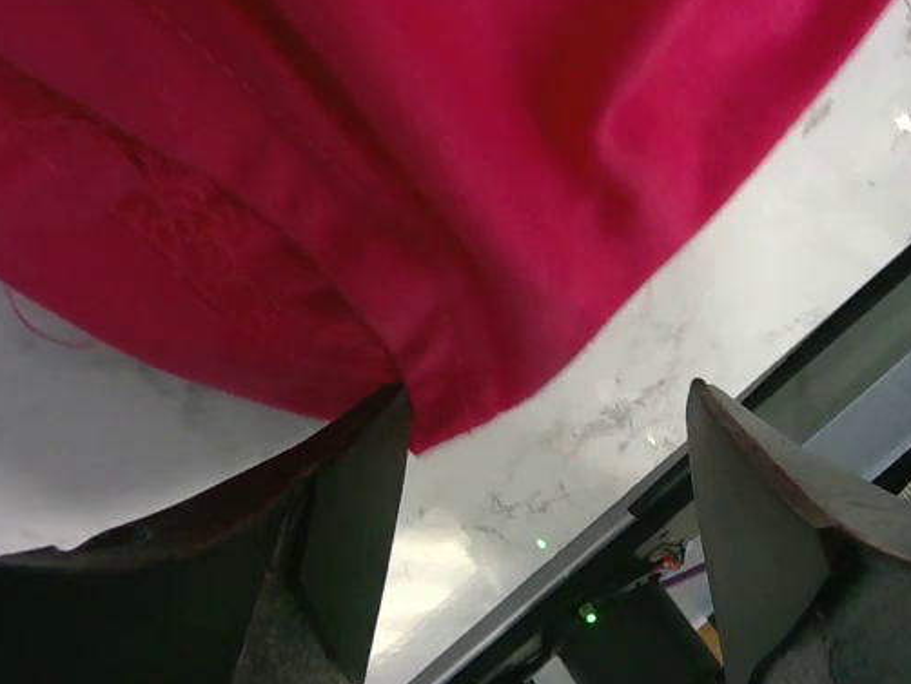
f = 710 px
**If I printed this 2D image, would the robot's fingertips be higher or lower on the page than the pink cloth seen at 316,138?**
The robot's fingertips are lower in the 2D image.

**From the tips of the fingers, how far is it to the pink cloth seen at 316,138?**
It's 7.6 centimeters.

